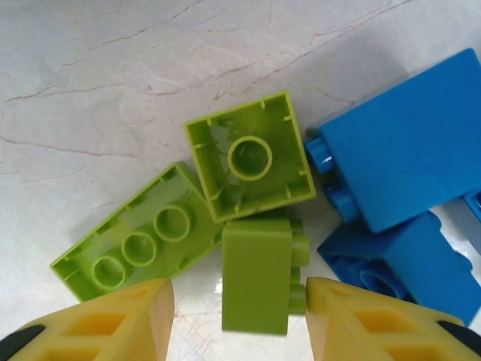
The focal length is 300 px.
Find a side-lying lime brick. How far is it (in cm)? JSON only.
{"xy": [257, 274], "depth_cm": 8.1}
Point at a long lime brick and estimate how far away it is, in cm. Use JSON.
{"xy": [135, 241], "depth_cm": 10.9}
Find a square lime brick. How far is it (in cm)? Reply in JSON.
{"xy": [249, 155], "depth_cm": 9.4}
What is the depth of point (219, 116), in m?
0.088
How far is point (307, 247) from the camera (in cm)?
8.3
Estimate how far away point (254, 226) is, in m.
0.084
